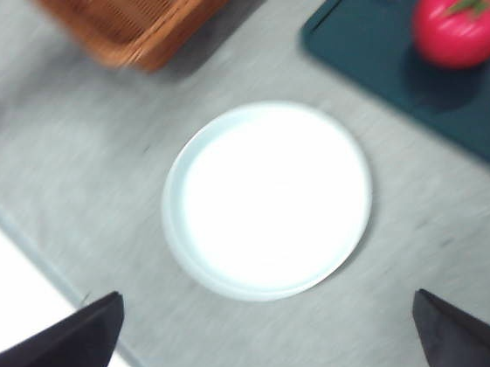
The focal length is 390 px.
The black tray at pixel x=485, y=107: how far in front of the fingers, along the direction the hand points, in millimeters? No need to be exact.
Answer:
261 mm.
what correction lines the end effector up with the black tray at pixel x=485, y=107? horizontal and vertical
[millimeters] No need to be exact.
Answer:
195 mm to the right, 28 mm up.
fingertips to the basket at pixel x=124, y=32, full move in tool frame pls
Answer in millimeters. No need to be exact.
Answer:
163 mm to the left, 96 mm up, 387 mm forward.
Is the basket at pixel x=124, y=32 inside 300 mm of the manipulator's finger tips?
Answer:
No.
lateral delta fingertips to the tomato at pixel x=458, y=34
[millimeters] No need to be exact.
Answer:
154 mm to the right.
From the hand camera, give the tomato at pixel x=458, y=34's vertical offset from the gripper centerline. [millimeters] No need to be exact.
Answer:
88 mm up.
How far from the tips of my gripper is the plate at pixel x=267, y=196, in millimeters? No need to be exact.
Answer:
249 mm.
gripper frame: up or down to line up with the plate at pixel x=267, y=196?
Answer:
Down.
